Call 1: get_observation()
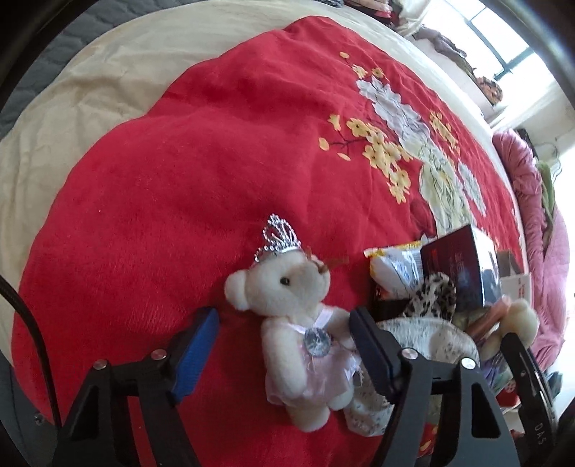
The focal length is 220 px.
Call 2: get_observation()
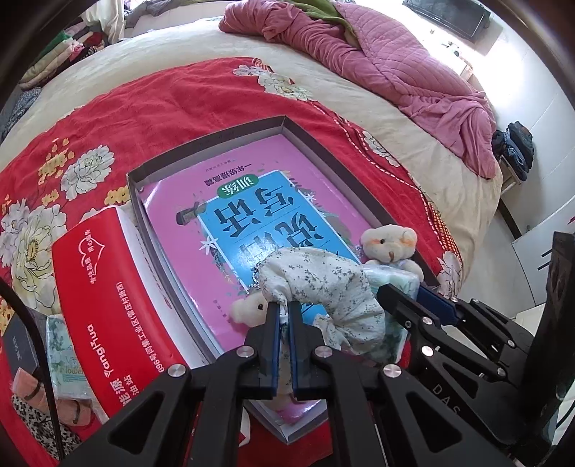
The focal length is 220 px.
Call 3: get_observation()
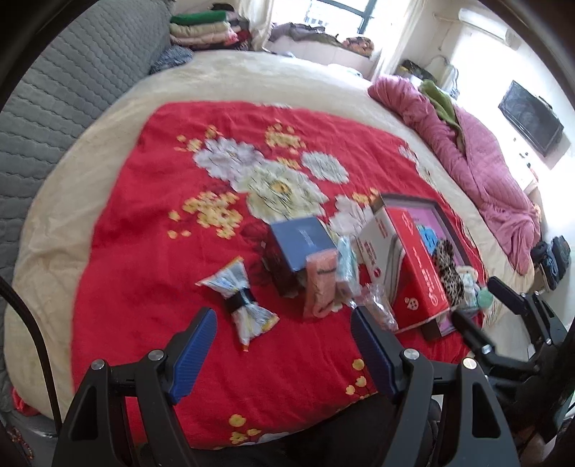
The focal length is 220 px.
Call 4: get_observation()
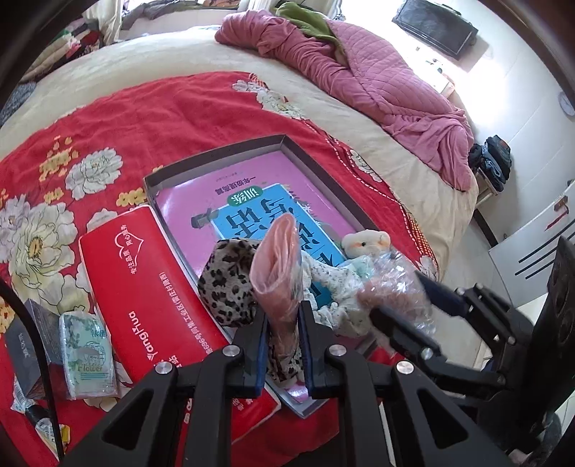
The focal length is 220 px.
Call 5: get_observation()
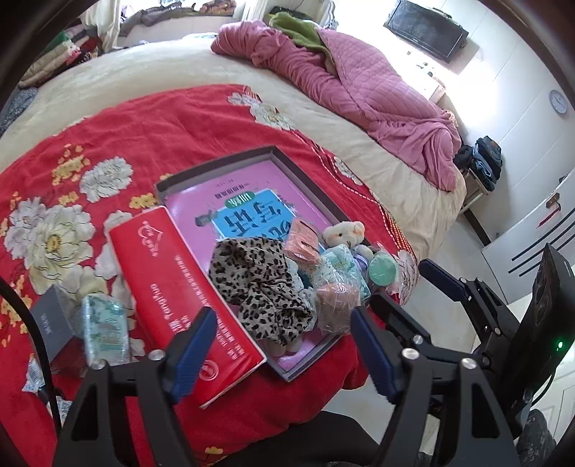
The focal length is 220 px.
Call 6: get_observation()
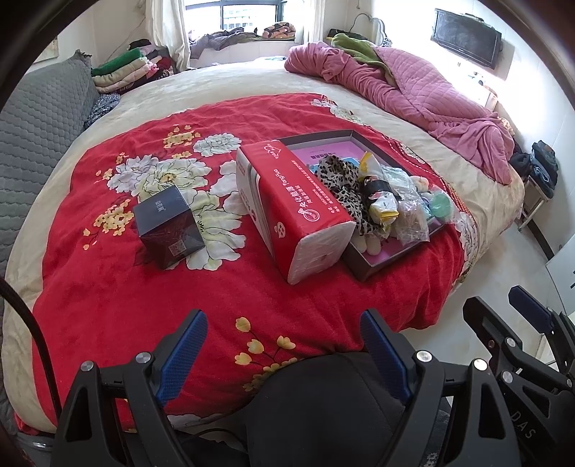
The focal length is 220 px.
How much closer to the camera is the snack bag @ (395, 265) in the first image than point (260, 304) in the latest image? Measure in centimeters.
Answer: 11.3 cm
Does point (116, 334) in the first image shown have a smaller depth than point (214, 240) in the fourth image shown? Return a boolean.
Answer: true
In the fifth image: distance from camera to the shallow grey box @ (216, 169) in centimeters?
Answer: 32.2 cm
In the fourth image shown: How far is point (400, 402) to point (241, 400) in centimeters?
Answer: 9.4 cm
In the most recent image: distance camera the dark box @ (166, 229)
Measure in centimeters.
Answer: 23.9 cm
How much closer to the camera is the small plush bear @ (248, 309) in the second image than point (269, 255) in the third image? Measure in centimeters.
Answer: 13.6 cm
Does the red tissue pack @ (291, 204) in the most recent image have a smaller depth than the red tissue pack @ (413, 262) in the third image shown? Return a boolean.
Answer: true
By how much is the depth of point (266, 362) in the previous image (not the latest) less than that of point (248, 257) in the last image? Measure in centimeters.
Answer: 8.0 cm
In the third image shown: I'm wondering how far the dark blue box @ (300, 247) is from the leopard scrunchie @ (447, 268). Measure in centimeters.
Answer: 24.0 cm
